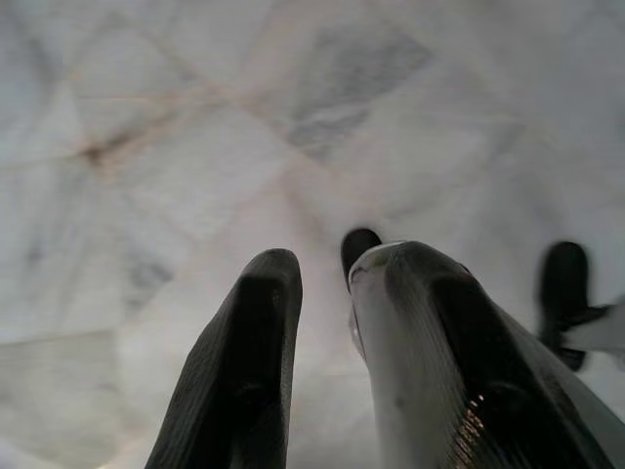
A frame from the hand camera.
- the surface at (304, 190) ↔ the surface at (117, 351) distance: 0.445 m
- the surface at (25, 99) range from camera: 0.806 m
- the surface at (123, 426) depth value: 0.719 m
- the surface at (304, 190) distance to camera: 0.653 m
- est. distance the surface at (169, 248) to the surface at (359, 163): 0.353 m
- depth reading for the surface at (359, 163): 0.641 m
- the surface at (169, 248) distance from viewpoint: 0.680 m
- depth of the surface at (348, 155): 0.643 m
